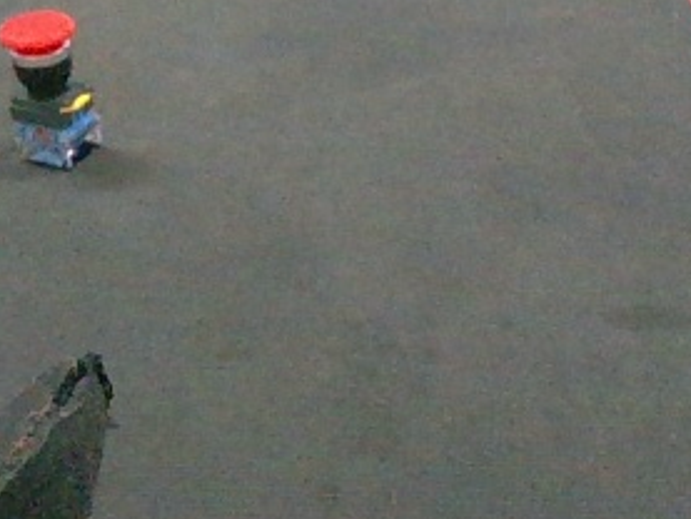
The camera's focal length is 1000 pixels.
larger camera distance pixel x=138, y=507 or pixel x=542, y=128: pixel x=542, y=128
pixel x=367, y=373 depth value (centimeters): 41.8
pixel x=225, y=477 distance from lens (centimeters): 37.8
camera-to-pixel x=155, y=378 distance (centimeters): 41.9
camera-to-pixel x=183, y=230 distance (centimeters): 50.0
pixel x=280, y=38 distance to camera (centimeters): 69.3
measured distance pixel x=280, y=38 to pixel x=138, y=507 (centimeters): 40.5
